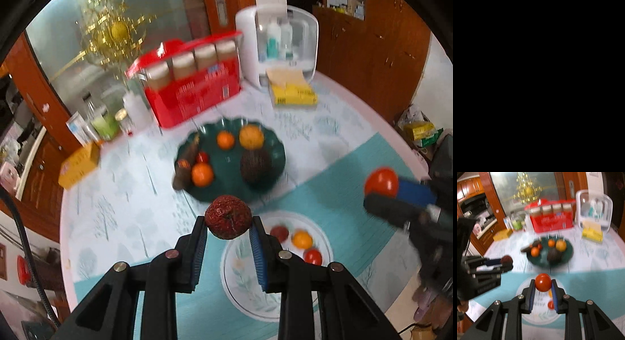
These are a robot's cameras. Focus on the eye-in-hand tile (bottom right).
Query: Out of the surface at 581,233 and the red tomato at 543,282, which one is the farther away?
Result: The surface at 581,233.
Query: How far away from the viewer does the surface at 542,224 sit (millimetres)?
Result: ~501 mm.
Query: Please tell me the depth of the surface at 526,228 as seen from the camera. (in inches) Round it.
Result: ~26 in.
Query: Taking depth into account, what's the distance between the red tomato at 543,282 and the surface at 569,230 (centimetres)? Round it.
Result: ~51 cm.
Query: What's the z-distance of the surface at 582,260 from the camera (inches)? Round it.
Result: ~13 in.
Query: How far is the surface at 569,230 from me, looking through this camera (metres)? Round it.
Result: ~0.52 m.
